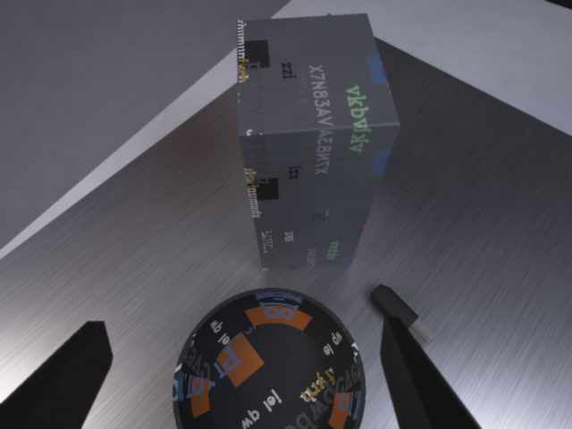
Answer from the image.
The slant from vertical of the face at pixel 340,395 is 29°.
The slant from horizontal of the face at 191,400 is 71°.
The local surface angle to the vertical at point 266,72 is 90°.
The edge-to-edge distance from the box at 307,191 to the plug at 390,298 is 2.4 centimeters.
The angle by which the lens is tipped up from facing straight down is 30°.
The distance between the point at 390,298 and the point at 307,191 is 10.7 centimeters.
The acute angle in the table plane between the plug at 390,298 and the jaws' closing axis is 51°.
